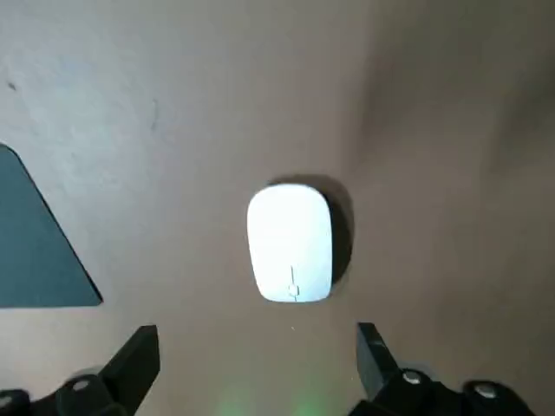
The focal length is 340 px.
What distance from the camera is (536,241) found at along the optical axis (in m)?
0.25

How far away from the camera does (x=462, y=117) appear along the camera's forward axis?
0.661 feet

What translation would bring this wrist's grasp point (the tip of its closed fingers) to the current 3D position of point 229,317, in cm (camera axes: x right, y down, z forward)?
(-3.8, 4.8, 16.2)

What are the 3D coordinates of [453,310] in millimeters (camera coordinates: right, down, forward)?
(156, 90, 297)

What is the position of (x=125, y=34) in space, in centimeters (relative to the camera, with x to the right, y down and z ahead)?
(-8.5, -9.7, 18.4)

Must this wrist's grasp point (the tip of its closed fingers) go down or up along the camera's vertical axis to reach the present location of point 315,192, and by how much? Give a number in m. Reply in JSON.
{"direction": "up", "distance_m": 0.066}

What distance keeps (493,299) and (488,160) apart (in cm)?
13.9

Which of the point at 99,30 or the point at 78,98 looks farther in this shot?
the point at 78,98

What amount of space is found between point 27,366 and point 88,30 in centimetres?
38.7

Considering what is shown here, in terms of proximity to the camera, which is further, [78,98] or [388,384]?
[78,98]

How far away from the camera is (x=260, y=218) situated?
23.7 cm

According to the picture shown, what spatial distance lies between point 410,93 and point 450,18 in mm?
40

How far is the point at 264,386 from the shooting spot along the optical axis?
0.38 metres

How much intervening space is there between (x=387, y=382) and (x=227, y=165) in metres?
0.17

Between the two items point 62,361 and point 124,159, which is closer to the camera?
point 124,159

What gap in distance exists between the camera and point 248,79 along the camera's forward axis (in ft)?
0.64

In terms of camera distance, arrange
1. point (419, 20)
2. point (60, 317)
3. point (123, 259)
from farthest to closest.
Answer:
point (60, 317), point (123, 259), point (419, 20)

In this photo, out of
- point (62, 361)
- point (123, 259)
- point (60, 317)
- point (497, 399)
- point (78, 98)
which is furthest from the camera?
point (62, 361)

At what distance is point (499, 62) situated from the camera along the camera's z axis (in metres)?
0.18

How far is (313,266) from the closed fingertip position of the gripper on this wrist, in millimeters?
103

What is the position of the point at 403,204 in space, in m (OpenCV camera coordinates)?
(0.089, -0.004, 0.238)

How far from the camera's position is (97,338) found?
0.35 m

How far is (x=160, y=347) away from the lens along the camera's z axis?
1.146ft

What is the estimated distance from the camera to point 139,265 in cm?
28.4

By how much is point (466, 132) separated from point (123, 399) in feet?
0.73

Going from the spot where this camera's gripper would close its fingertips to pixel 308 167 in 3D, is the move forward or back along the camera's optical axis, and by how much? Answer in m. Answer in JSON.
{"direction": "forward", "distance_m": 0.070}

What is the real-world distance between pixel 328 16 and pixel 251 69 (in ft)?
0.16
